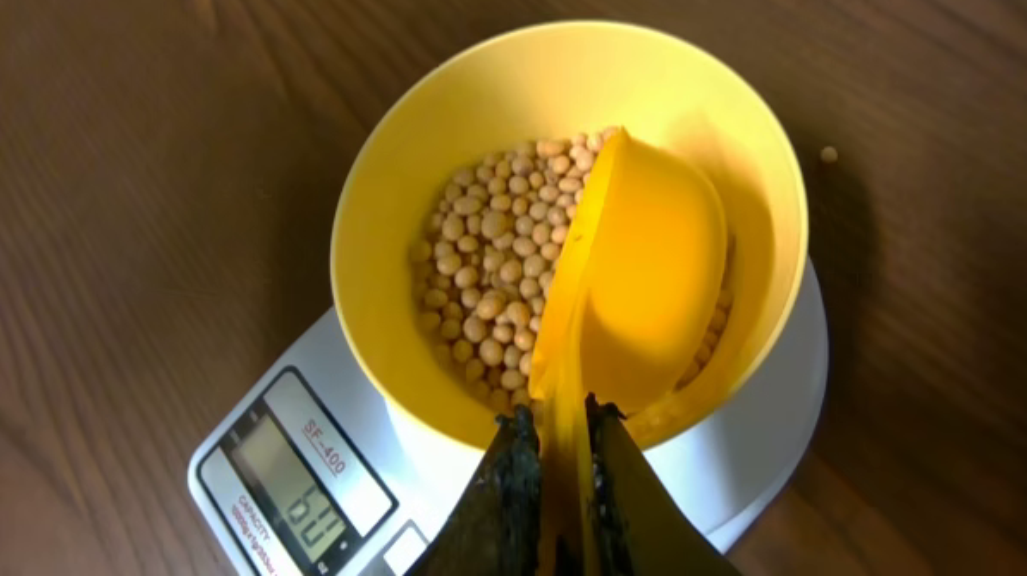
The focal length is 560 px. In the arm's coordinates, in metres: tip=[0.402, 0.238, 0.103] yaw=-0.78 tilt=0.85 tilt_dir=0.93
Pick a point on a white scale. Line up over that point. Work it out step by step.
White scale: at (325, 489)
Spot straight below the gripper: (542, 468)
Gap right in the picture ≈ -0.091 m
Gap up in the picture ≈ -0.002 m
Picture right, in the arm's axes = (cos(yaw), sin(yaw)) = (cos(-0.78), sin(-0.78)) = (0.711, -0.703)
Picture up, in the arm's axes = (-sin(yaw), cos(yaw)) = (0.703, 0.711)
Move = gap right * picture right + gap up * picture up = -0.091 * (0.711, -0.703) + (-0.002) * (0.703, 0.711) = (-0.066, 0.063) m
Goal = tip + move = (0.402, 0.238) + (-0.066, 0.063) = (0.336, 0.301) m
Distance to move = sqrt((-0.066)^2 + 0.063^2) = 0.091 m
Lined up to begin with (within 0.02 m)? 0.091 >= 0.02, so no
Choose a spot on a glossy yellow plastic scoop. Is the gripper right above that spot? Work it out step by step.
Glossy yellow plastic scoop: at (642, 258)
Spot straight below the gripper: (542, 468)
Gap right in the picture ≈ 0.019 m
Gap up in the picture ≈ 0.041 m
Picture right, in the arm's axes = (cos(yaw), sin(yaw)) = (cos(-0.78), sin(-0.78)) = (0.711, -0.703)
Picture up, in the arm's axes = (-sin(yaw), cos(yaw)) = (0.703, 0.711)
Move = gap right * picture right + gap up * picture up = 0.019 * (0.711, -0.703) + 0.041 * (0.703, 0.711) = (0.042, 0.016) m
Goal = tip + move = (0.402, 0.238) + (0.042, 0.016) = (0.444, 0.254) m
Distance to move = sqrt(0.042^2 + 0.016^2) = 0.045 m
Lined up (within 0.02 m)? 0.045 >= 0.02, so no
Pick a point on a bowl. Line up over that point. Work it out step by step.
Bowl: at (561, 78)
Spot straight below the gripper: (542, 468)
Gap right in the picture ≈ -0.001 m
Gap up in the picture ≈ 0.112 m
Picture right, in the arm's axes = (cos(yaw), sin(yaw)) = (cos(-0.78), sin(-0.78)) = (0.711, -0.703)
Picture up, in the arm's axes = (-sin(yaw), cos(yaw)) = (0.703, 0.711)
Move = gap right * picture right + gap up * picture up = -0.001 * (0.711, -0.703) + 0.112 * (0.703, 0.711) = (0.078, 0.080) m
Goal = tip + move = (0.402, 0.238) + (0.078, 0.080) = (0.480, 0.318) m
Distance to move = sqrt(0.078^2 + 0.080^2) = 0.112 m
Lined up to begin with (within 0.02 m)? 0.112 >= 0.02, so no
